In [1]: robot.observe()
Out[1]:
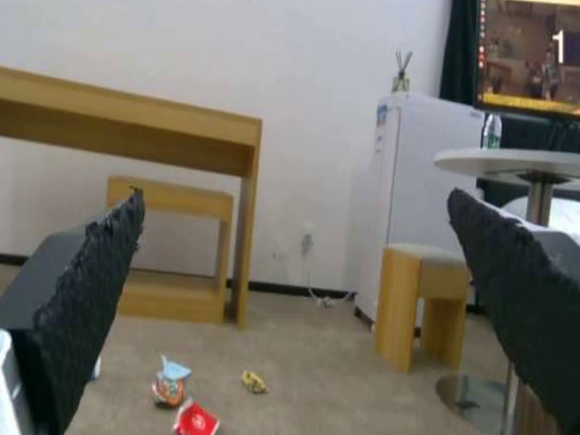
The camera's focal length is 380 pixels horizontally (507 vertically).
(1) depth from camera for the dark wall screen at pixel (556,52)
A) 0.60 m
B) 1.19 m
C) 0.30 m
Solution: B)
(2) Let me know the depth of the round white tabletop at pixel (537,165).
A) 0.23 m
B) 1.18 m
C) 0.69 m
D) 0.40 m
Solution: B)
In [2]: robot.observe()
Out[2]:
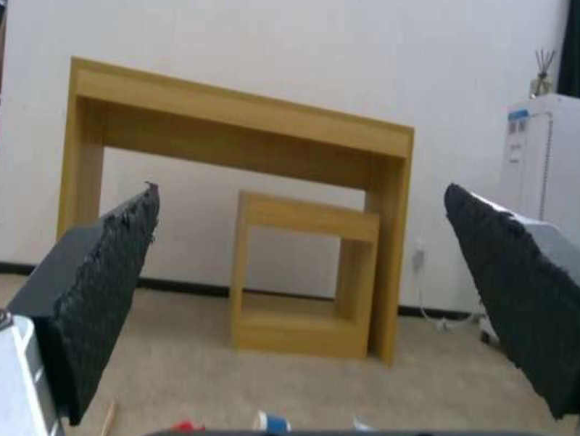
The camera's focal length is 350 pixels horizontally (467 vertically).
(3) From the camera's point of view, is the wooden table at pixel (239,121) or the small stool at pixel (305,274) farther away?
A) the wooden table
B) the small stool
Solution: B)
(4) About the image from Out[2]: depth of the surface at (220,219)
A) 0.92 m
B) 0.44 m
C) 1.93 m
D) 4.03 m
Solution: C)
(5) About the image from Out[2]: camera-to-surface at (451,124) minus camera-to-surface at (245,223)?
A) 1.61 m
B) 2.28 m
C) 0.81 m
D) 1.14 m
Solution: C)
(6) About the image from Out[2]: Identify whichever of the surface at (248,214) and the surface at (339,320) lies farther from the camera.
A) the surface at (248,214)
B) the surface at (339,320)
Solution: B)
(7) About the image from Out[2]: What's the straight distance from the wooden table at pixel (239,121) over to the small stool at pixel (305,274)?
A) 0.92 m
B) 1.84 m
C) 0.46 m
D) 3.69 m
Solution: A)
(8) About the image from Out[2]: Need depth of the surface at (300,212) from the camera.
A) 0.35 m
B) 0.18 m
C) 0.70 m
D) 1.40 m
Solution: D)
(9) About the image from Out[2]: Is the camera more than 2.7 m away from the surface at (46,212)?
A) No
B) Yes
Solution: A)
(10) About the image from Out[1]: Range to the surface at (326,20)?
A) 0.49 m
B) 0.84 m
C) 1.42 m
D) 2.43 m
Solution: D)
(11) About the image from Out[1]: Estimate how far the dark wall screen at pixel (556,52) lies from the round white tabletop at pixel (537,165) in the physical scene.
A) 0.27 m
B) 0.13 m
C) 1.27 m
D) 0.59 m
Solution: A)
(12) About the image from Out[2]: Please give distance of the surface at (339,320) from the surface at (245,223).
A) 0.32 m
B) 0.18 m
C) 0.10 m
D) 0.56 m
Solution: D)
